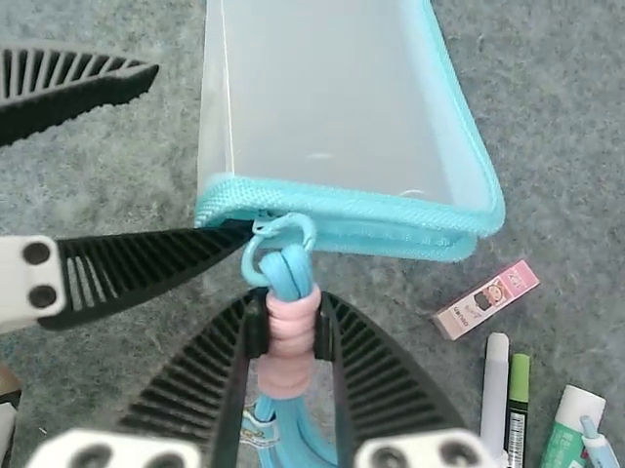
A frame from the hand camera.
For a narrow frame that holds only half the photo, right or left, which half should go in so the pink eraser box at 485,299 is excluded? left
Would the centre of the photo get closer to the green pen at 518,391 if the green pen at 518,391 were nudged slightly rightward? no
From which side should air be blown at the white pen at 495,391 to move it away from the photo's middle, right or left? left
